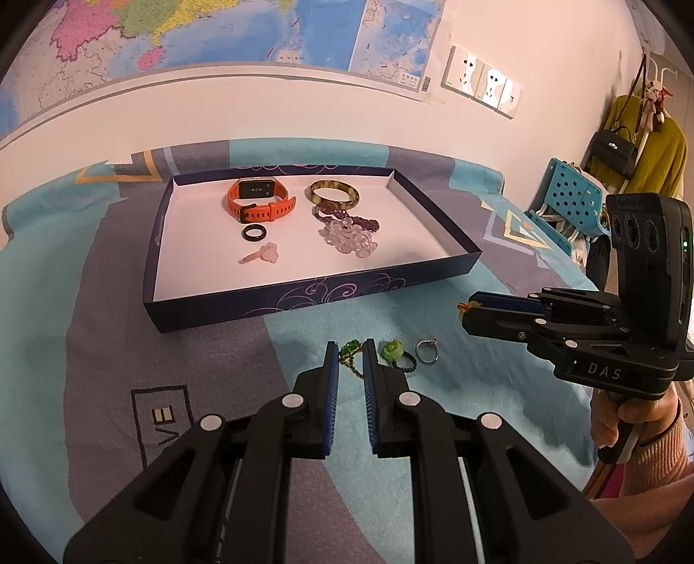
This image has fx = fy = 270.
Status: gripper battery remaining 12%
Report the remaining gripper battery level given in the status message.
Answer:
12%
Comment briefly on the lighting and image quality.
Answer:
Evenly lit indoors, mostly sharp, with wide-angle distortion.
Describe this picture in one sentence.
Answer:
A wide-angle view shows black gripper jaws over a surface covered in blue and grey patterned fabric, with small accessories lying on it and in a shallow white-lined box, while a hand holds another black gripper at the right under a wall map.
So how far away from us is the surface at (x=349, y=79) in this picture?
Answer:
12.2 inches.
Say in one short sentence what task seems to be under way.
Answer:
Small pieces of jewelry and accessories seem to be being sorted into or out of a shallow box with hand-held grippers.
